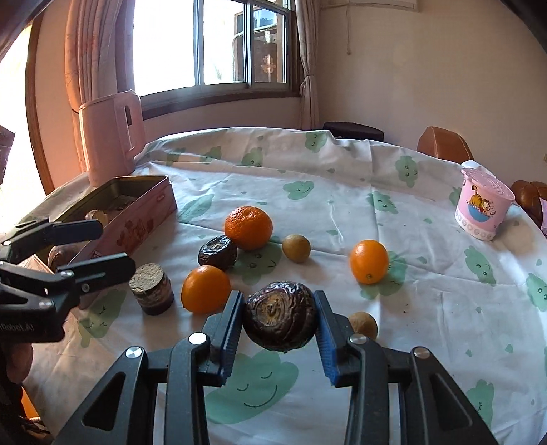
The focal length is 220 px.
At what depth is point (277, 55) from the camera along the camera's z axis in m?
1.779

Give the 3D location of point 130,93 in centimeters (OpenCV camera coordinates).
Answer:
(-31.5, -29.5, 34.9)

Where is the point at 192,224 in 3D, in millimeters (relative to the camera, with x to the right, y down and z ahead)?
(-99, 2, 254)

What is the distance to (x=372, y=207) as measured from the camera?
27.8cm

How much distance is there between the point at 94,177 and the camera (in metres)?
0.396

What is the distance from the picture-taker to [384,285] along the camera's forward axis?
16.8 centimetres

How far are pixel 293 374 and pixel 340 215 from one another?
0.642 ft

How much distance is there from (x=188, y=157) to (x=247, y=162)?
131 millimetres

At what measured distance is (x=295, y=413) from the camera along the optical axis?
9.1 cm

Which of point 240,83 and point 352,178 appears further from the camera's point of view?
point 240,83

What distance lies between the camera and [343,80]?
199.2cm

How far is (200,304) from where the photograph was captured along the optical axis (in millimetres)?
144

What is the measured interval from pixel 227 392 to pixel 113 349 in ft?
0.324

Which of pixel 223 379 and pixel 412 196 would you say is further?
pixel 412 196

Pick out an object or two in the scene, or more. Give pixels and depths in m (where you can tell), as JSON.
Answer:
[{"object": "dark wrinkled passion fruit", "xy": [279, 316], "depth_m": 0.095}, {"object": "pink kettle", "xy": [111, 133], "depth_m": 0.375}, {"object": "pink cartoon cup", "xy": [484, 205]}]

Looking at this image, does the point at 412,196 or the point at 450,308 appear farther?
the point at 412,196

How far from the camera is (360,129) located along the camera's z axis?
1.842m

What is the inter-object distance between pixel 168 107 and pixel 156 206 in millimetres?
1222
